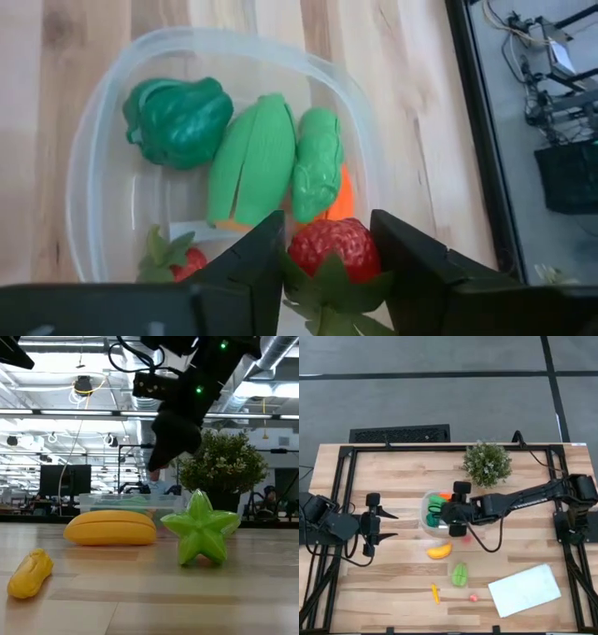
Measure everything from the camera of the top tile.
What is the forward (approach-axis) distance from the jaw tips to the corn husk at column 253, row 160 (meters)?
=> Close to 0.055 meters.
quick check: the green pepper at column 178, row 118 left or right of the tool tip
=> It's left for the green pepper at column 178, row 118.
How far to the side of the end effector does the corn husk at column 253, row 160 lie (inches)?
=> For the corn husk at column 253, row 160: 1.4 inches left.
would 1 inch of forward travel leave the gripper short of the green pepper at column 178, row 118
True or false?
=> true
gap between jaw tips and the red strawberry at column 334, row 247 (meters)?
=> approx 0.024 meters
